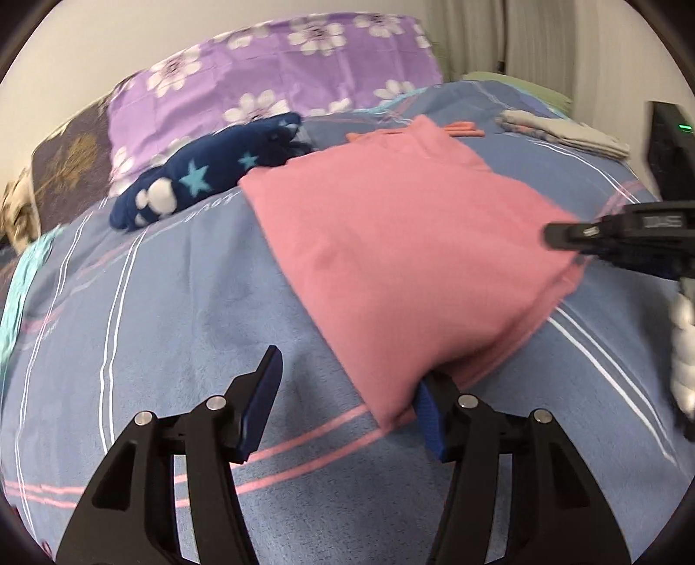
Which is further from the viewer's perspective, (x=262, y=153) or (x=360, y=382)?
(x=262, y=153)

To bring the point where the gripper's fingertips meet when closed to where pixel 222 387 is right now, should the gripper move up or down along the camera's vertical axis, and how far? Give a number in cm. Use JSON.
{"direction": "down", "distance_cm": 2.2}

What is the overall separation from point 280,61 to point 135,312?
3.359ft

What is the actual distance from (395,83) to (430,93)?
0.360 meters

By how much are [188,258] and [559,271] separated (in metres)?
0.295

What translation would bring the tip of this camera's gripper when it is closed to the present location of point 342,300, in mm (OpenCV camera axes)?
(-1, -26, 1)

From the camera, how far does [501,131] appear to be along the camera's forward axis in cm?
50.2

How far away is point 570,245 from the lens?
0.122 m

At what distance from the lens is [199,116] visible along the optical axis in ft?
2.312

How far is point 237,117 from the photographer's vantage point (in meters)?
0.752

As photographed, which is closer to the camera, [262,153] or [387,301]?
[387,301]

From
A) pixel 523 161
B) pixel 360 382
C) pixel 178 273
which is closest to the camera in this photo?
pixel 360 382

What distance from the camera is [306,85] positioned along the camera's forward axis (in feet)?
2.585

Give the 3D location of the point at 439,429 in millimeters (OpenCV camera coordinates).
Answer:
(29, 44, 69)

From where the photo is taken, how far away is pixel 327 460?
9.7cm

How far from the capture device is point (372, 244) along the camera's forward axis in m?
0.155

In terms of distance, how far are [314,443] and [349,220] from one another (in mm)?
132

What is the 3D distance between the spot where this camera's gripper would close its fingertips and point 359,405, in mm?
28

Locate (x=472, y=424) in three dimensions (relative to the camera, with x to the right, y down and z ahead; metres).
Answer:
(0.038, 0.042, 0.064)

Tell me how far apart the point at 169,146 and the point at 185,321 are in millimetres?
887

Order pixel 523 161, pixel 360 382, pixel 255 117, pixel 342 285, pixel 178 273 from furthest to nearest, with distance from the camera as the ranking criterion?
1. pixel 255 117
2. pixel 523 161
3. pixel 178 273
4. pixel 342 285
5. pixel 360 382

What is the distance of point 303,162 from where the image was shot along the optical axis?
0.251 meters

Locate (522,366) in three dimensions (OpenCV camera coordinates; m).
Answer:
(0.096, 0.045, 0.115)

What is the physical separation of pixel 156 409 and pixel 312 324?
11.3cm

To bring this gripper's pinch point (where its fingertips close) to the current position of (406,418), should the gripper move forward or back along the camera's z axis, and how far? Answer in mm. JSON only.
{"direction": "back", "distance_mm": 24}

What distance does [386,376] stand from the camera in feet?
0.363

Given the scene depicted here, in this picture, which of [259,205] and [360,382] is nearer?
[360,382]
